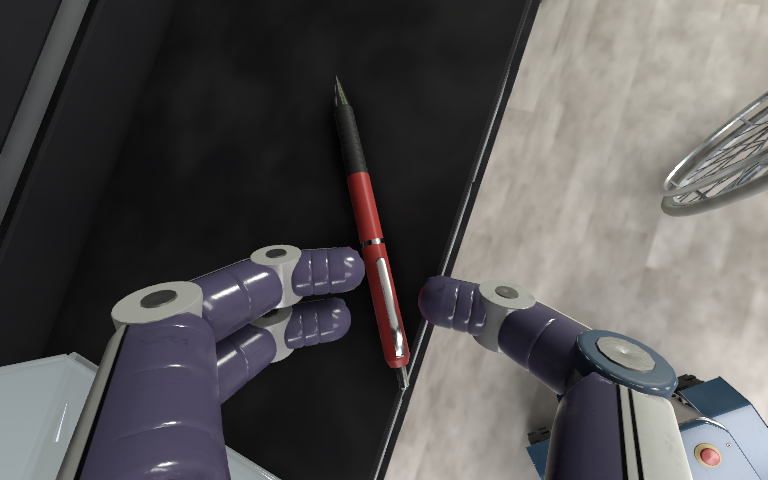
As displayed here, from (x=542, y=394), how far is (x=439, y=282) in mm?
1103

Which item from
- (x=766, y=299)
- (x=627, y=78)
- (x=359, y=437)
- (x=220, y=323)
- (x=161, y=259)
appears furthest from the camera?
(x=627, y=78)

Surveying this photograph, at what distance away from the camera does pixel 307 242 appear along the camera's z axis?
5.40 inches

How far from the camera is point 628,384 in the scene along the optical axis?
6.5 cm

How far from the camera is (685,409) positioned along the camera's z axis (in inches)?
27.59

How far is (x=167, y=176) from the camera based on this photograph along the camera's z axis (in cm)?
16.2

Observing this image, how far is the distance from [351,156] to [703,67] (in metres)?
1.460

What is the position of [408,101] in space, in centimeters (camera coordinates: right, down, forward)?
(1.1, -6.4, 13.4)

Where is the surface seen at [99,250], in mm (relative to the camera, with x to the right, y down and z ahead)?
(-163, 6, 167)

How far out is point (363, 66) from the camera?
0.142m

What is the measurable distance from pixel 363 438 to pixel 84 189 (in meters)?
0.199

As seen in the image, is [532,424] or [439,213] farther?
[532,424]

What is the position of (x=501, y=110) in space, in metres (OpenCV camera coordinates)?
(0.259, -0.285, 0.641)

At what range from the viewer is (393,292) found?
0.387 feet

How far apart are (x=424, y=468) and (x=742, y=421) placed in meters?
0.858

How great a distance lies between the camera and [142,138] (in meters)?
0.170

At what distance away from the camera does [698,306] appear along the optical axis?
2.916 feet

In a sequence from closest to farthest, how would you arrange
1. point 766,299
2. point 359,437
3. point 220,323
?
point 220,323, point 359,437, point 766,299

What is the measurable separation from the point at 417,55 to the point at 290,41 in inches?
2.75

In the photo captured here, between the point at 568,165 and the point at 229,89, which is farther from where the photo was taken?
the point at 568,165

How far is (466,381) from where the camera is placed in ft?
3.325

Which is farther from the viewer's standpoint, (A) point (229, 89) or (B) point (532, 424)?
(B) point (532, 424)

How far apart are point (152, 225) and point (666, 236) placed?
1.286 metres
